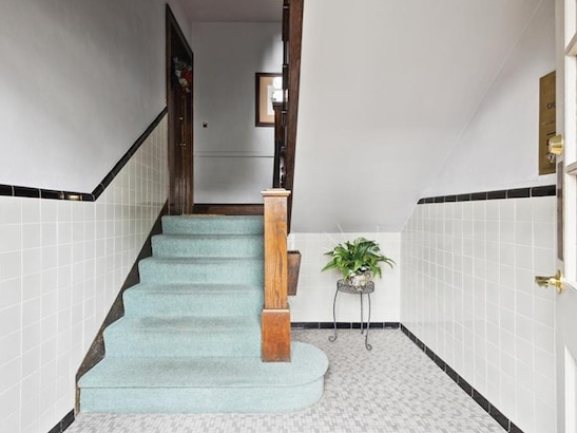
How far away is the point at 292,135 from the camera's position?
5.96ft

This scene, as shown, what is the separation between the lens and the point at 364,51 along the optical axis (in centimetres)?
150

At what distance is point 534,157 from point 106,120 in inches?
84.6

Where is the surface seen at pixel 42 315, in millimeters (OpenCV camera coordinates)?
(-1008, 404, 1309)

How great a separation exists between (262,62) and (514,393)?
386 cm

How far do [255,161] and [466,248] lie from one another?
2.72 m

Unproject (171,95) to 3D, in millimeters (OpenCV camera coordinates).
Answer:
(-1138, -1167, 3160)

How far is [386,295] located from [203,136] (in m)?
2.74

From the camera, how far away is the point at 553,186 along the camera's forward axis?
1.30 meters

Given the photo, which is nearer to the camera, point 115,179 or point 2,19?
point 2,19

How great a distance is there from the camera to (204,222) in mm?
2732

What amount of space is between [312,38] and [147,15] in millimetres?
1742

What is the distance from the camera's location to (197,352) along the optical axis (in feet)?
5.93

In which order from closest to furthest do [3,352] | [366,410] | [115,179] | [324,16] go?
[3,352]
[324,16]
[366,410]
[115,179]

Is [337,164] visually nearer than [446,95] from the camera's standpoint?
No

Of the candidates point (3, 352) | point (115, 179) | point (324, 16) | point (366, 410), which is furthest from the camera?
point (115, 179)

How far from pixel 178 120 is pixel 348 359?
2856 mm

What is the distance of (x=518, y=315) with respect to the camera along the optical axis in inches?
58.9

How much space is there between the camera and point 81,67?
1614 mm

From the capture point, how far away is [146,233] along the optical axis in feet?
7.97

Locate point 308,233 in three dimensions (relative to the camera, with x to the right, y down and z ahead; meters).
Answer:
(0.17, 0.15, 2.90)

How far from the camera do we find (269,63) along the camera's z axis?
3991mm
